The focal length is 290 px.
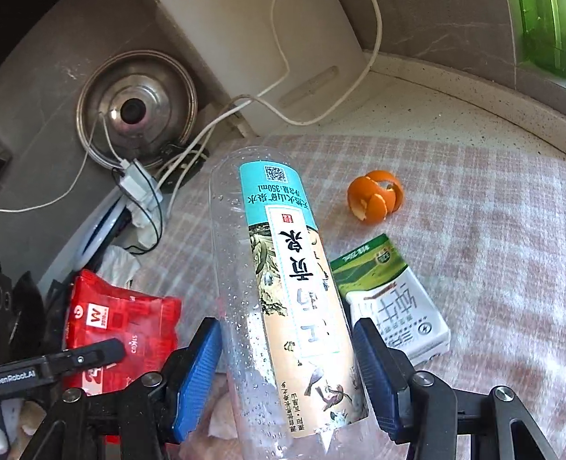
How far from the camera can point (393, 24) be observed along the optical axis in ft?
1.192

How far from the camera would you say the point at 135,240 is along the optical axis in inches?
20.41

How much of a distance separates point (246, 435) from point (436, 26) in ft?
1.599

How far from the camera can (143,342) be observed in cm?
20.7

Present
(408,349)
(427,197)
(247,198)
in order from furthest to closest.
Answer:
1. (427,197)
2. (408,349)
3. (247,198)

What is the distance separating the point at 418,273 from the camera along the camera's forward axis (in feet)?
0.766

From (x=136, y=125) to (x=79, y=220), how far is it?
0.335 meters

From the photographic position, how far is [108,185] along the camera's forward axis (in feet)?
2.173

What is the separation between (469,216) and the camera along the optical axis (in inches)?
9.40

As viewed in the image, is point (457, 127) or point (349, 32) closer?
point (457, 127)

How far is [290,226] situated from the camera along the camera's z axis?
0.382 feet

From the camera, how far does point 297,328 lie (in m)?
0.094

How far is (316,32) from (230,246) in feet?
1.594

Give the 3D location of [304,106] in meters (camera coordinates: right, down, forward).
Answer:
(0.040, -0.234, 0.510)

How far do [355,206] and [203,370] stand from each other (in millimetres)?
232

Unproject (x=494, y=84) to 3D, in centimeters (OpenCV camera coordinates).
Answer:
(28.5, -20.6, 27.6)

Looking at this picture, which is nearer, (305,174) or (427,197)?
(427,197)
